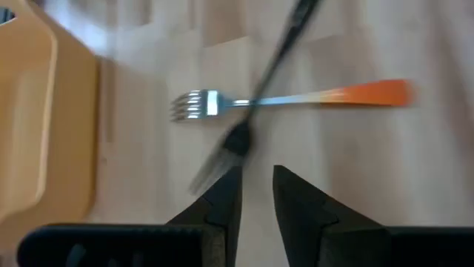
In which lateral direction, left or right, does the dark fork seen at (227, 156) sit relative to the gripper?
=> left
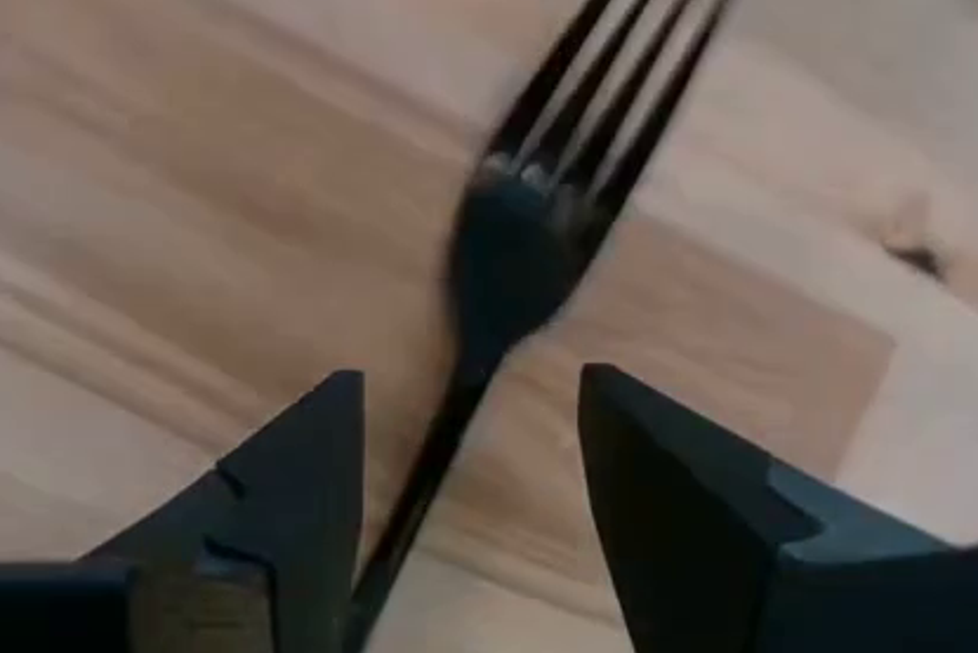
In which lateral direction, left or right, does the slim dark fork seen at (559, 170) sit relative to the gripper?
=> right
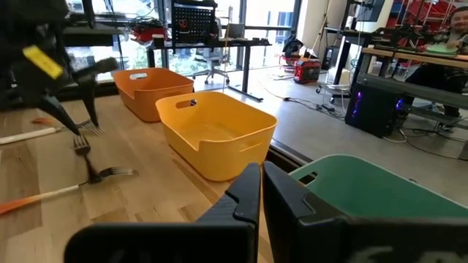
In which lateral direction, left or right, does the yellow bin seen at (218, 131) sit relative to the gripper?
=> left
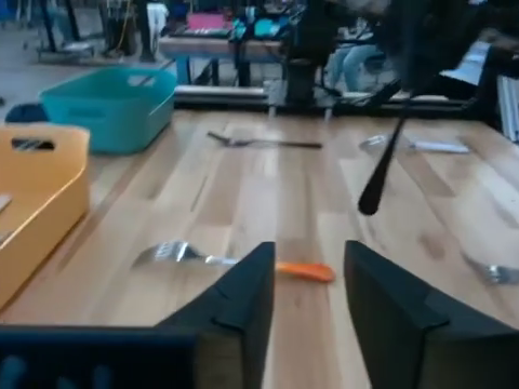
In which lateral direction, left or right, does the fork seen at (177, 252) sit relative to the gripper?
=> left
